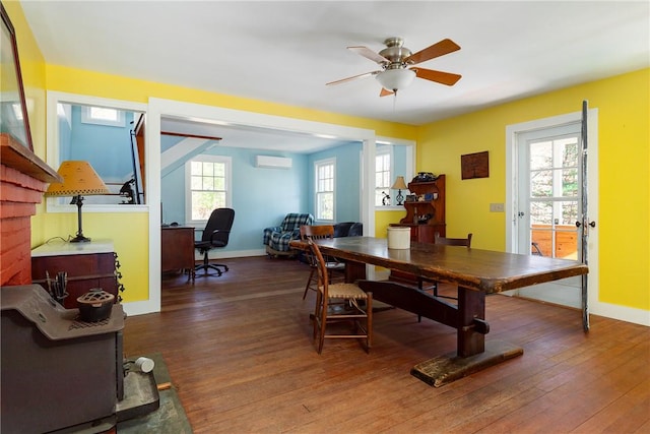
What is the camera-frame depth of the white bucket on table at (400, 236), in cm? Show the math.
Edge pixels: (398, 226), (398, 249)
True size across the line of sight ≈ 18.7 cm
Size in pixels = 249 - 226 = 23 px
Focal length ≈ 340 px
Distance = focal length × true size / size in pixels = 340 × 18.7 / 23 = 276.4 cm
